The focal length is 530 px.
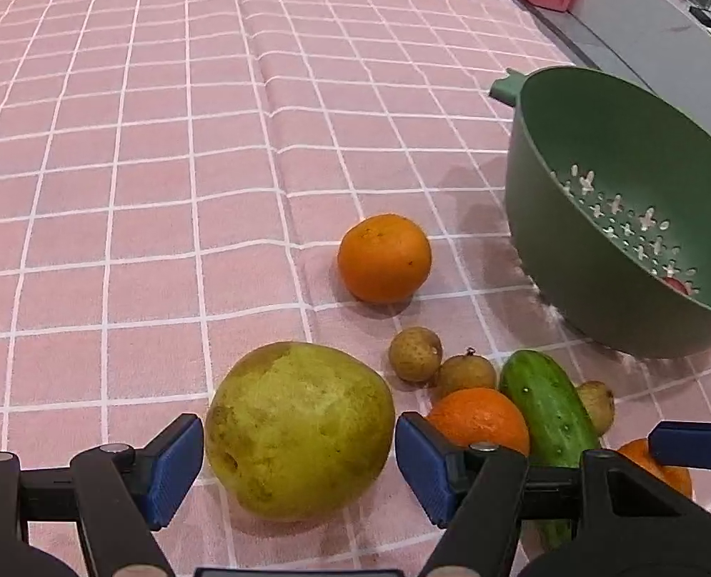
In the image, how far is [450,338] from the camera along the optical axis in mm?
262

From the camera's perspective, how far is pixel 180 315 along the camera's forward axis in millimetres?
240

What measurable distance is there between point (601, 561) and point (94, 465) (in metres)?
0.088

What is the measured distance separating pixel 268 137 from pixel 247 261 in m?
0.103

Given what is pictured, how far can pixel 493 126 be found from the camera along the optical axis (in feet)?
1.265

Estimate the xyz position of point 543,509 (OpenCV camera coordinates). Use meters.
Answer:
(0.038, 0.043, 0.094)

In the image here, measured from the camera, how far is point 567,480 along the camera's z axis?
0.095 meters

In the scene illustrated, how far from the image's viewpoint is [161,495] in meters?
0.100

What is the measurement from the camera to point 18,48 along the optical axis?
35.8 cm

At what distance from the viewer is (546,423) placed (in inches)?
8.08

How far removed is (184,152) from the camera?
1.002 ft

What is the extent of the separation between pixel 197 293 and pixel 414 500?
0.138m

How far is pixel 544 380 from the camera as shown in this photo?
0.218m

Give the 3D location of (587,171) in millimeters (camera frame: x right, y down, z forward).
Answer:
(170, -85, 356)

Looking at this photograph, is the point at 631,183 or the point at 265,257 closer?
the point at 265,257

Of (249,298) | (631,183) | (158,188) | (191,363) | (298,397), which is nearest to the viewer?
(298,397)

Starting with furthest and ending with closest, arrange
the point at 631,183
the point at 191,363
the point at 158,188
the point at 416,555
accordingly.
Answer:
1. the point at 631,183
2. the point at 158,188
3. the point at 191,363
4. the point at 416,555

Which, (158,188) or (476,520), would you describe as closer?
(476,520)

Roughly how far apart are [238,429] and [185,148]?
0.683 feet

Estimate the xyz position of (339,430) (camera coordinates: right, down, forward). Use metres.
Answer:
(-0.005, 0.044, 0.160)

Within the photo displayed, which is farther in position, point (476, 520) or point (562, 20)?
point (562, 20)

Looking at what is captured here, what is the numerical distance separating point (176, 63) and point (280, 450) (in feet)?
1.059

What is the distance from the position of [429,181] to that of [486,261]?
6.7 cm
